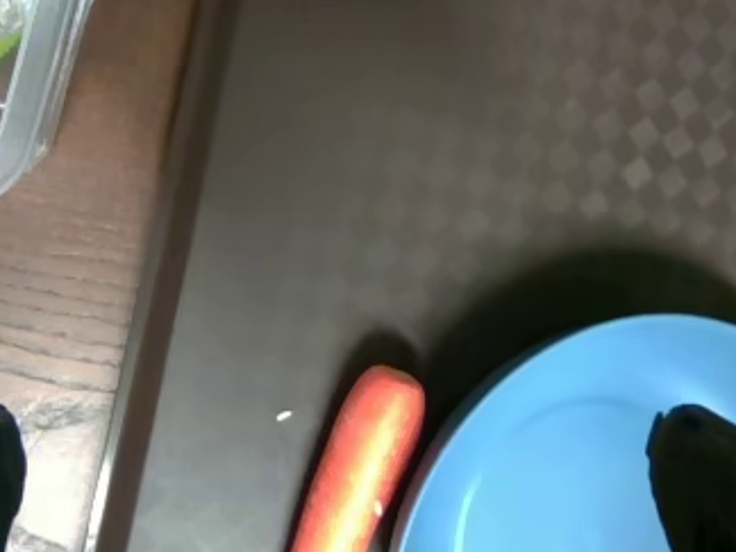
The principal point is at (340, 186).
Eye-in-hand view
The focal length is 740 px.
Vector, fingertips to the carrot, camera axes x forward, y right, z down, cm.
(16.8, 1.4, 5.0)
